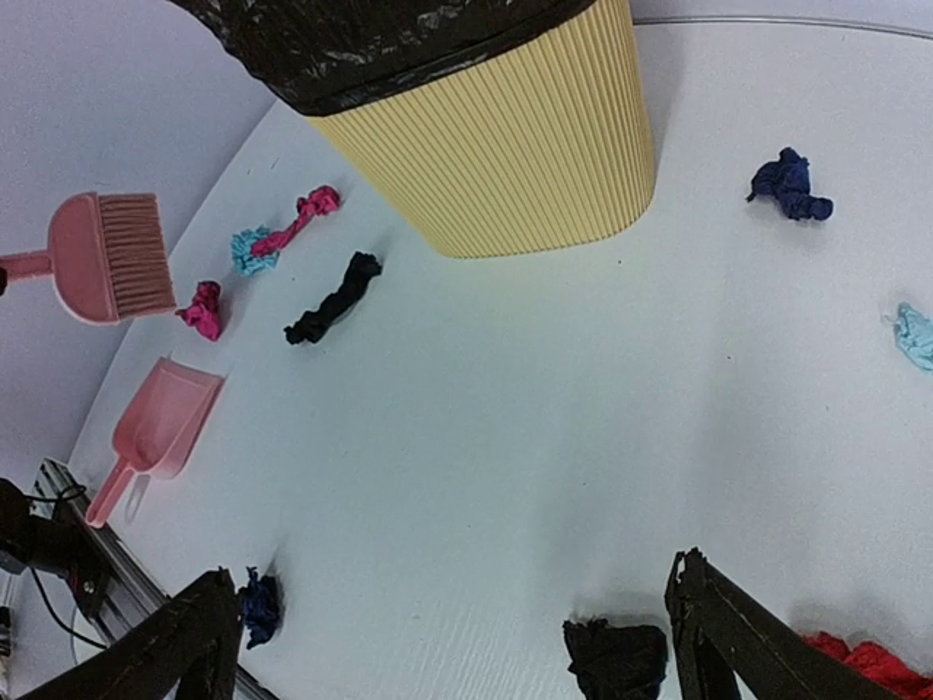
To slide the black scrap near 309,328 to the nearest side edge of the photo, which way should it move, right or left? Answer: Left
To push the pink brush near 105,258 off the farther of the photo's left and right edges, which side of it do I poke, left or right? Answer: Left
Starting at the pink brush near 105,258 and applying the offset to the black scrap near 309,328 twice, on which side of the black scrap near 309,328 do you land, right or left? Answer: Right
